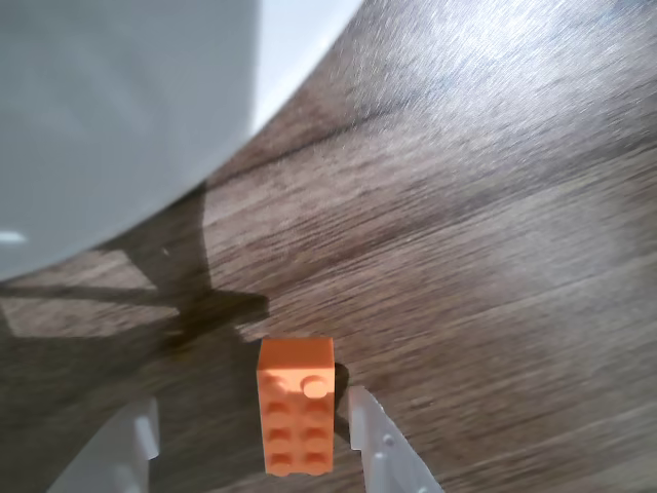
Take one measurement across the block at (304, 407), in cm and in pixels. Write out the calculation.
Real size ≈ 1.9 cm
Endpoints: (260, 407), (333, 407)
Size in pixels = 333 − 260 = 73 px
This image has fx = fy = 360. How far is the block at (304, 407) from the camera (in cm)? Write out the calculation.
Depth = focal length × real size ÷ size in pixels = 360 × 1.9 ÷ 73 = 9.4 cm
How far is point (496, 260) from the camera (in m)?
0.087
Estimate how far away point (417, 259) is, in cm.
8.7
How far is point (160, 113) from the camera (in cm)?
5.6
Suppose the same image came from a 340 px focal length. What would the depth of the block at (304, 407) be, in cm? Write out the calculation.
Depth = focal length × real size ÷ size in pixels = 340 × 1.9 ÷ 73 = 8.8 cm
